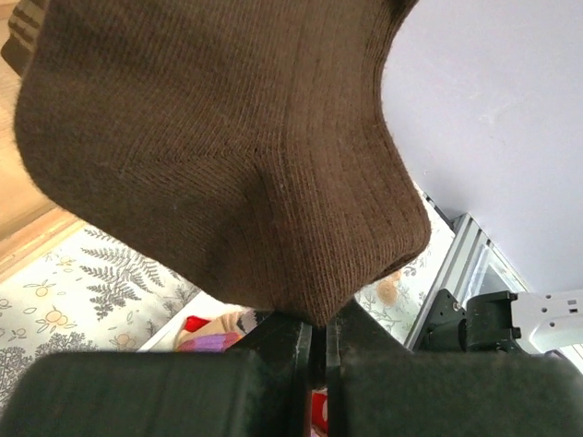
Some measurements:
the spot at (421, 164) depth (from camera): 77.4 cm
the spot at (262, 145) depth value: 8.5 cm
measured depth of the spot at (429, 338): 55.7 cm
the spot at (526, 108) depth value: 61.4 cm
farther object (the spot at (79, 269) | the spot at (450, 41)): the spot at (450, 41)
